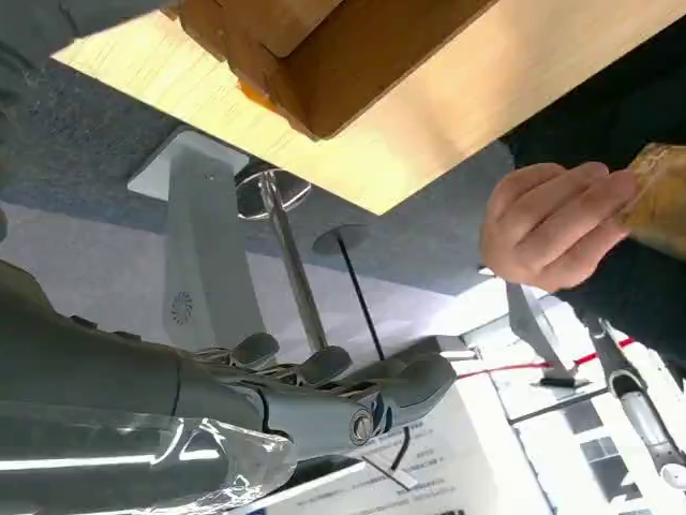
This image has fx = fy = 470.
| the surface at (x=507, y=341) camera depth (meters) | 5.4 |
| less depth (the surface at (x=526, y=431) vs the surface at (x=409, y=225)) | surface at (x=409, y=225) |
| extra depth of the surface at (x=541, y=441) over the surface at (x=127, y=124) (meters) | 3.8 |
| range to the surface at (x=219, y=123) (meters) | 0.4 |
| the surface at (x=184, y=144) camera range (meters) | 1.4 |
